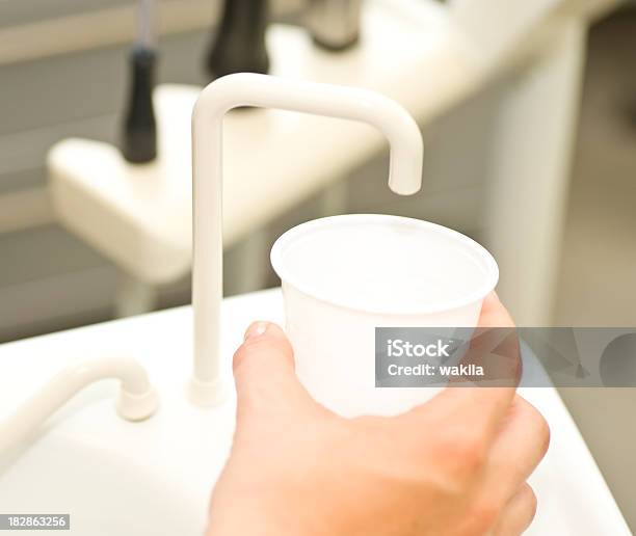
1. Tell me how wide the white plastic cup at [371, 297] is. I need it in meters. Digits only.
0.067
2. How far off is the white plastic cup at [371, 297] from whoever took this picture (meters)? Digits only.
0.519
3. Next: overall length of the cup rim at [379, 218]. I need it in meters. Digits only.
0.072
4. How long is the white pipe at [211, 182] in reality (meters)? Digits only.
0.110
